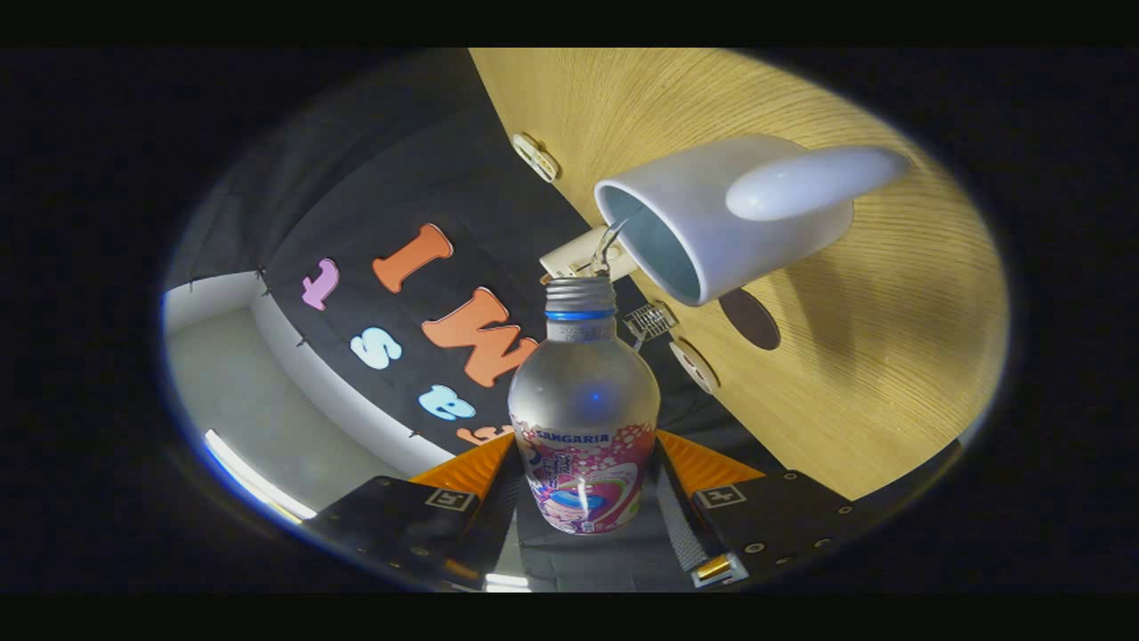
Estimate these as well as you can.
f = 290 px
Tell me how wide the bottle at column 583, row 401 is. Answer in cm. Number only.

5.8

